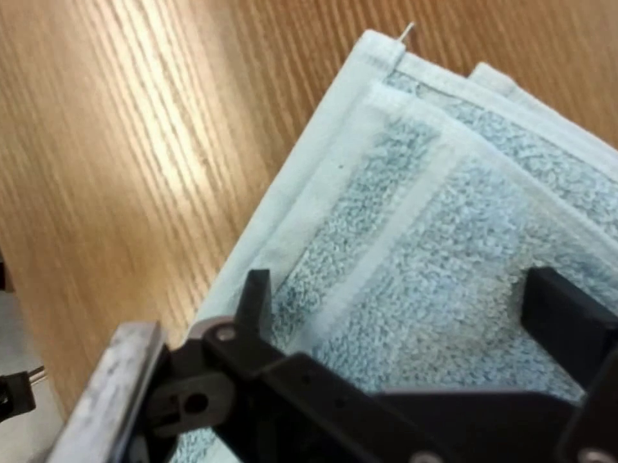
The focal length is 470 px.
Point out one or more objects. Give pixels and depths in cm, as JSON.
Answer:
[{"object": "towel", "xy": [457, 211], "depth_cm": 15.5}]

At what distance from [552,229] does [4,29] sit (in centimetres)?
21.5

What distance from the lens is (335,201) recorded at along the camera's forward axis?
16.6 cm

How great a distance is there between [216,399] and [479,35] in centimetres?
14.6

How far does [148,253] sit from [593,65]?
0.176 meters

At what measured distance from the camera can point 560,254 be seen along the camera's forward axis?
153 millimetres

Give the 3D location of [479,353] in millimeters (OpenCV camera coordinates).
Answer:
(58, 42, 159)

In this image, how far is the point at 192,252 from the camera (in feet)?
0.602

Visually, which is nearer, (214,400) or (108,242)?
(214,400)

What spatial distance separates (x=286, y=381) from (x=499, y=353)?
98 mm

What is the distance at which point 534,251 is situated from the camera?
154 millimetres

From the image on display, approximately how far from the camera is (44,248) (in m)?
0.190

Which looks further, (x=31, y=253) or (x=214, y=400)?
(x=31, y=253)

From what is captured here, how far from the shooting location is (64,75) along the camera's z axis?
0.185 m

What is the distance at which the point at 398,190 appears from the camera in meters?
0.160

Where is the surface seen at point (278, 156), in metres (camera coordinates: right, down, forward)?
(-0.011, -0.028, 0.177)

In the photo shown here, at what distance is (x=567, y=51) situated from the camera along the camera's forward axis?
162 millimetres
